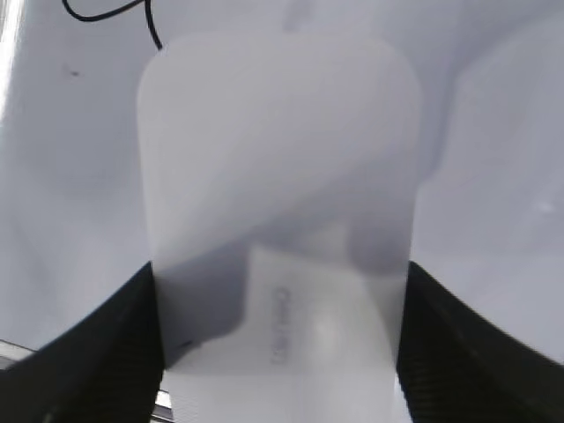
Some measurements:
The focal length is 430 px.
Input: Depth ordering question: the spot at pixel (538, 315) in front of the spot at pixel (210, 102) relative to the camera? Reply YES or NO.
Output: NO
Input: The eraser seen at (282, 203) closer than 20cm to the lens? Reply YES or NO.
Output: YES
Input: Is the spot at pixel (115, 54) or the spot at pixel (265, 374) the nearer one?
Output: spot at pixel (265, 374)
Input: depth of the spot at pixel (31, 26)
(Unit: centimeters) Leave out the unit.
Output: 18.9
